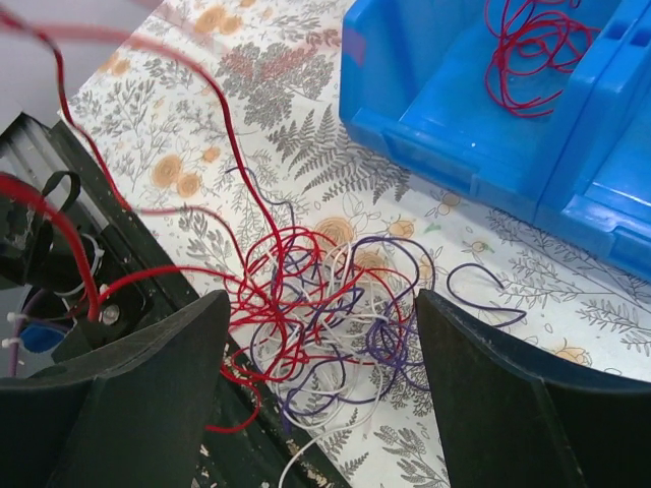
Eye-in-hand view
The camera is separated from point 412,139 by 27 cm.
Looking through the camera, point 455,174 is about 26 cm away.
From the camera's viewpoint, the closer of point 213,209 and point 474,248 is point 474,248.
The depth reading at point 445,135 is 32 cm.
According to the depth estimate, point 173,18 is 53 cm from the camera.
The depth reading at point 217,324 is 13 cm.
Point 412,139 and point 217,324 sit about 19 cm from each other.
